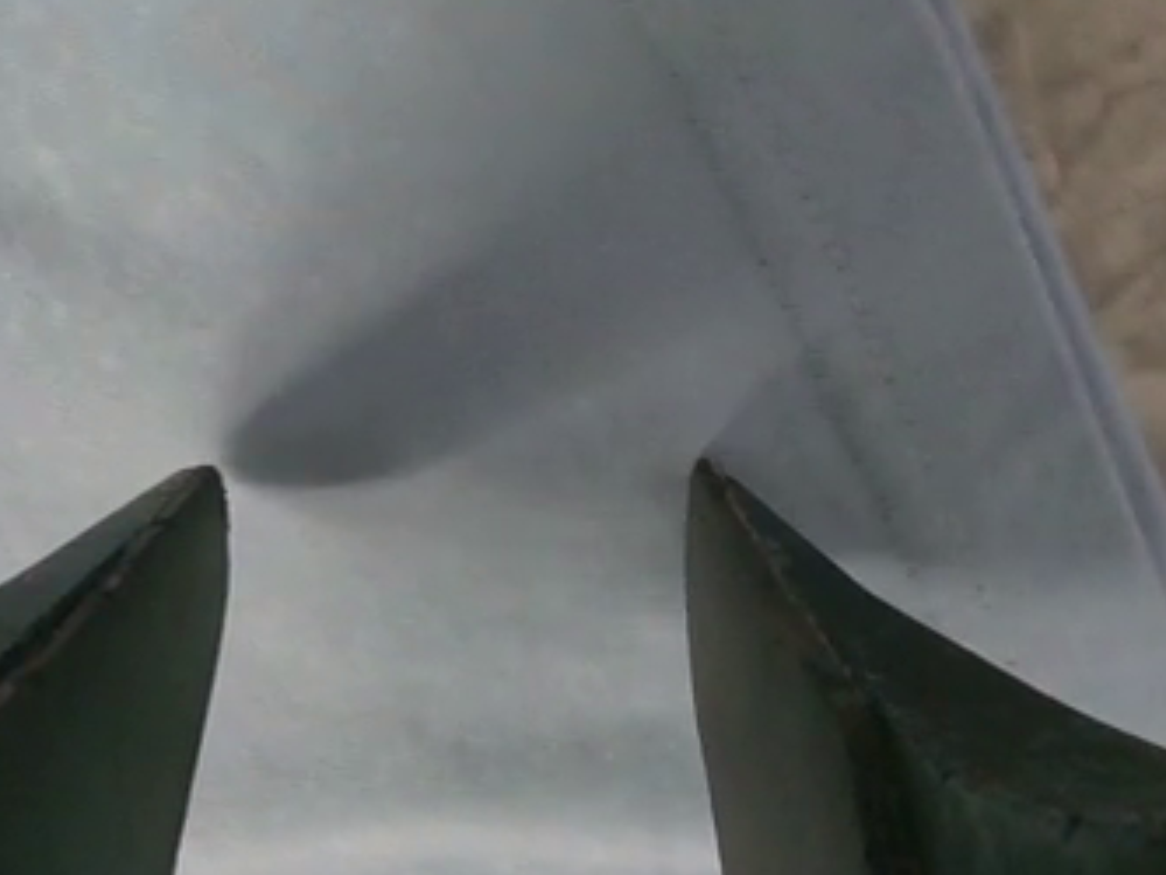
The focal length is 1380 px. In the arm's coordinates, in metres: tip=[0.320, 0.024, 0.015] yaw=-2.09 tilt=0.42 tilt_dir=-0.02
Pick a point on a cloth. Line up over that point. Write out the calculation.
Cloth: pixel (33, 8)
Going straight down, the gripper lands at: (466, 473)
Error right in the image ≈ -0.044 m
Error up in the image ≈ 0.051 m
Image right, in the arm's axes = (cos(yaw), sin(yaw)) = (cos(-2.09), sin(-2.09)) = (-0.496, -0.868)
Image up, in the arm's axes = (-sin(yaw), cos(yaw)) = (0.868, -0.496)
Move = error right * image right + error up * image up = -0.044 * (-0.496, -0.868) + 0.051 * (0.868, -0.496) = (0.066, 0.013) m
Target = tip + move = (0.320, 0.024) + (0.066, 0.013) = (0.386, 0.037) m
Distance to move = sqrt(0.066^2 + 0.013^2) = 0.067 m
Lined up before the move (within 0.02 m)? 0.067 >= 0.02, so no
